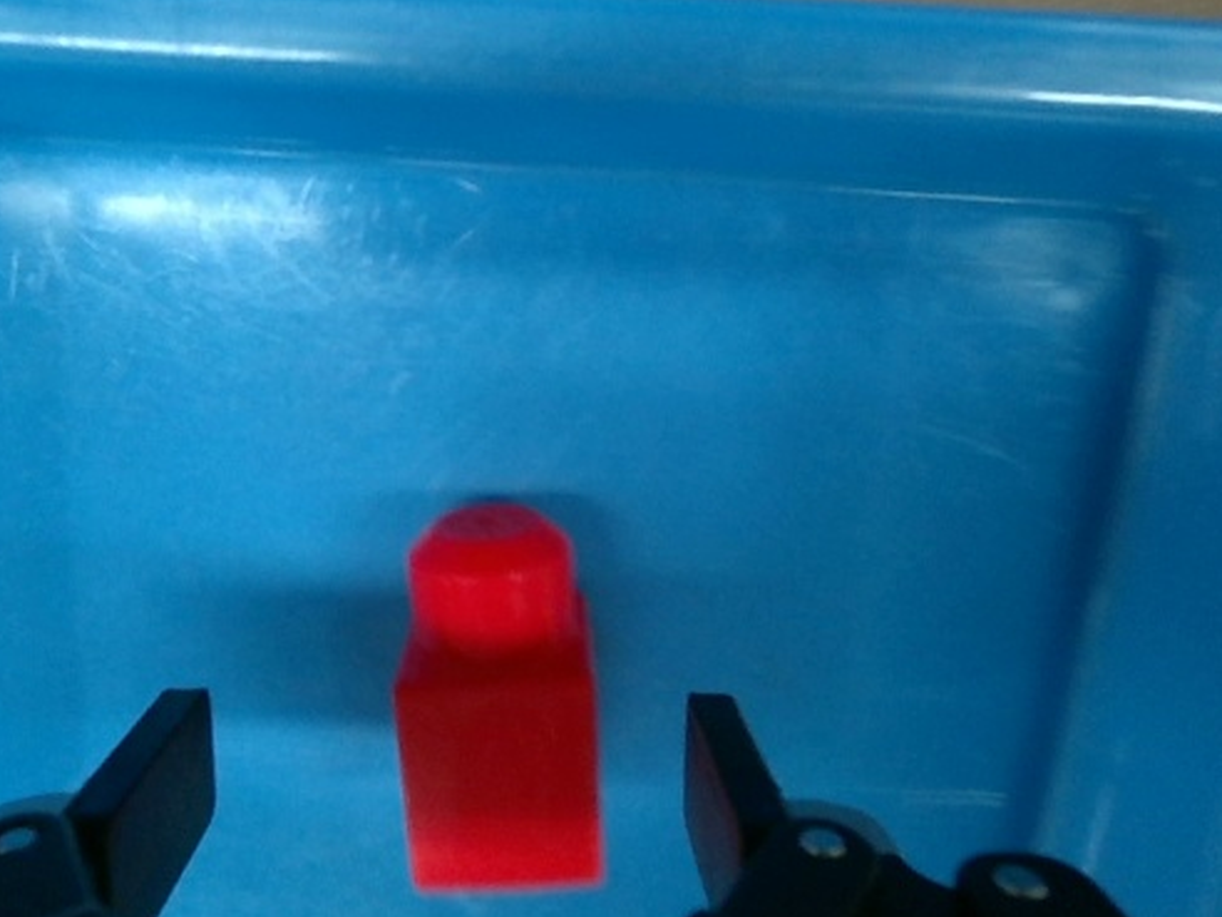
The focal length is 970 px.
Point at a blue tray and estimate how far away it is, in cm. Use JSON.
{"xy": [137, 289], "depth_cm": 16.3}
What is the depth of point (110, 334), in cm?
16.5
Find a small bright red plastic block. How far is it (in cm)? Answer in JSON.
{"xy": [495, 714], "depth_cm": 14.7}
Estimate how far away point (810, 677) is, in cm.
17.8
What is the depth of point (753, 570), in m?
0.173
